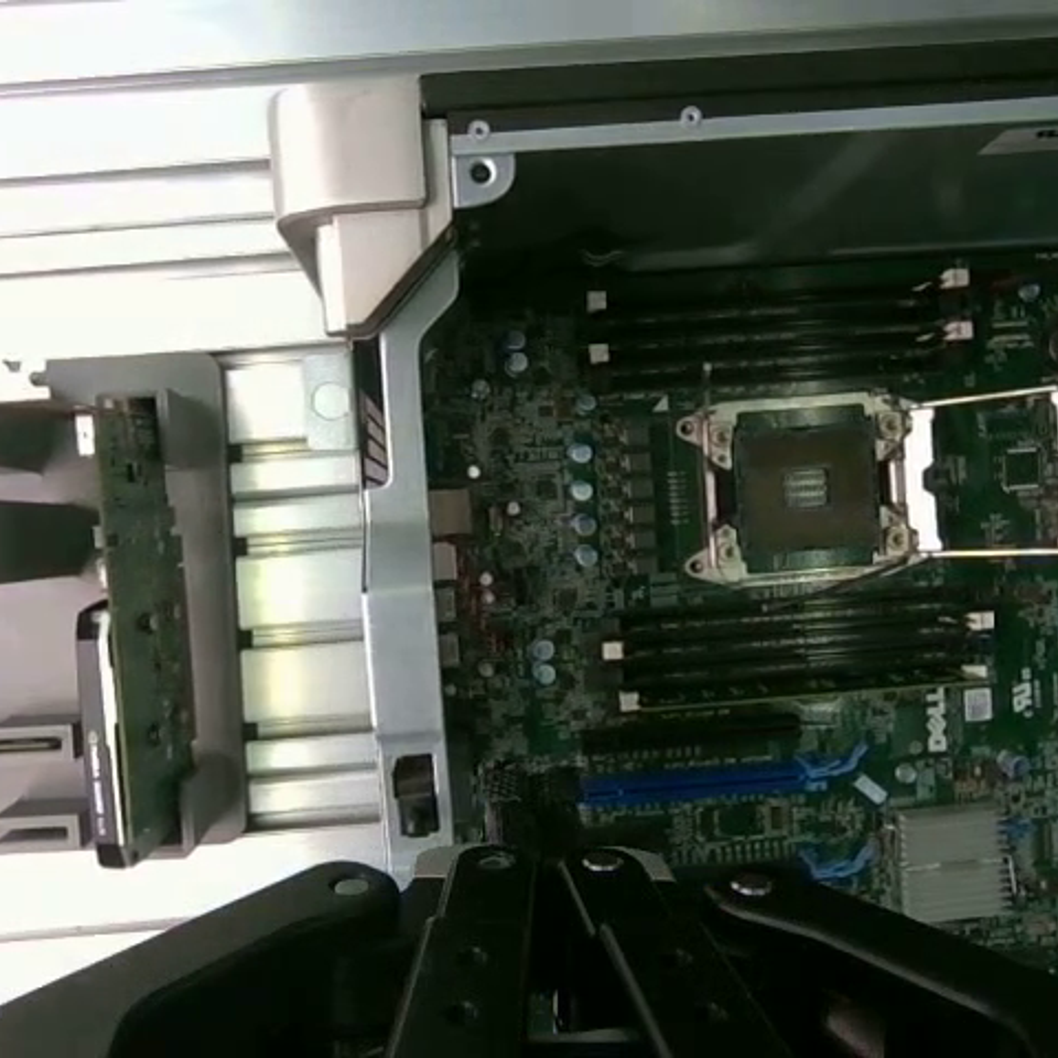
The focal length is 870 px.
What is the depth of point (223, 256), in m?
0.367
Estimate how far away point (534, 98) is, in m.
0.200
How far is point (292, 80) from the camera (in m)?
0.366
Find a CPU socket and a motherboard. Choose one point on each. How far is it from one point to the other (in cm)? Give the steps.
CPU socket: at (803, 472), depth ≈ 35.2 cm
Motherboard: at (787, 534), depth ≈ 35.2 cm
Offset across the image ≈ 2.6 cm
Depth offset = 35.2 − 35.2 = 0.0 cm
Straight-line distance = √(offset across the image² + depth offset²) = √(2.6² + 0.0²) = 2.6 cm
